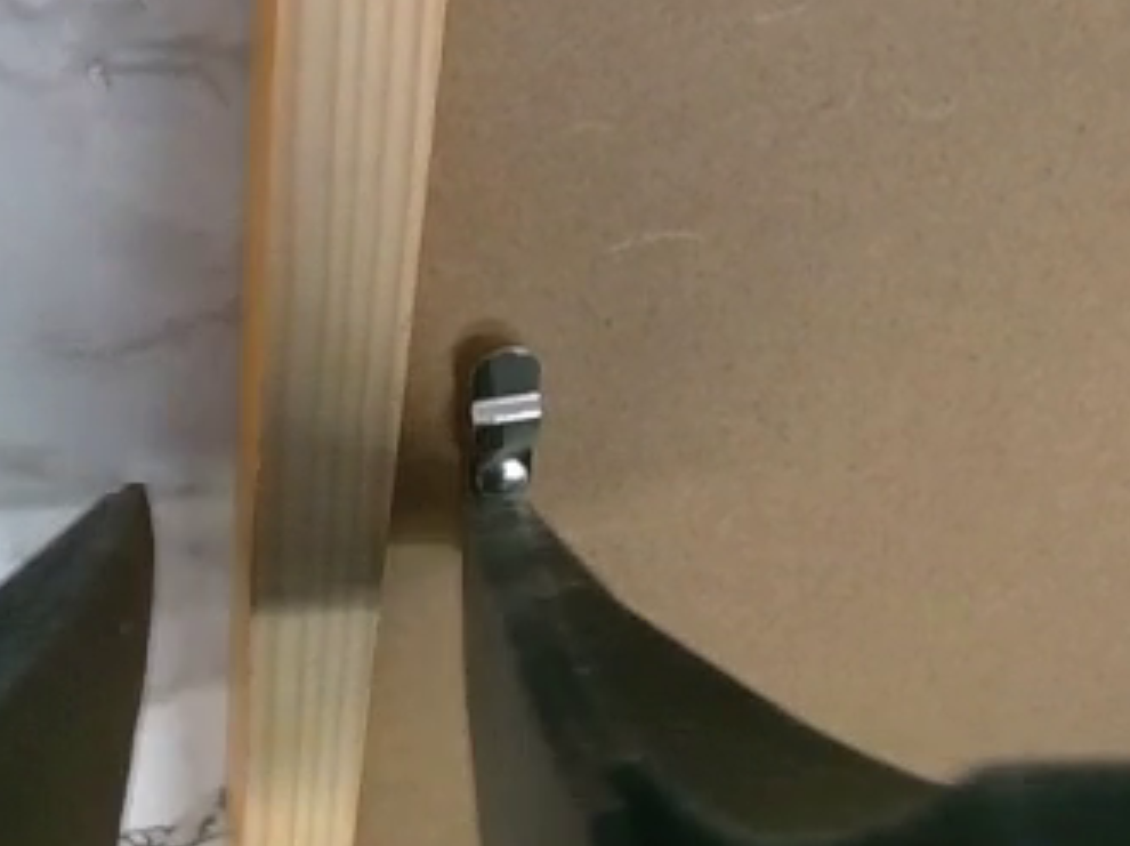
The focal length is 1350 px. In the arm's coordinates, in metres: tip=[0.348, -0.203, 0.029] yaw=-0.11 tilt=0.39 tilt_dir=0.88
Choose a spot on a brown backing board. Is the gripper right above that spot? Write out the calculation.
Brown backing board: at (950, 131)
Where the gripper would land: (318, 531)
Offset right in the image: about 0.070 m
Offset up in the image: about 0.040 m
Image right, in the arm's axes = (cos(yaw), sin(yaw)) = (cos(-0.11), sin(-0.11)) = (0.994, -0.110)
Image up, in the arm's axes = (-sin(yaw), cos(yaw)) = (0.110, 0.994)
Move = offset right * image right + offset up * image up = 0.070 * (0.994, -0.110) + 0.040 * (0.110, 0.994) = (0.074, 0.032) m
Goal = tip + move = (0.348, -0.203) + (0.074, 0.032) = (0.422, -0.171) m
Length of the move = sqrt(0.074^2 + 0.032^2) = 0.081 m
Lined up (within 0.02 m)? 0.081 >= 0.02, so no
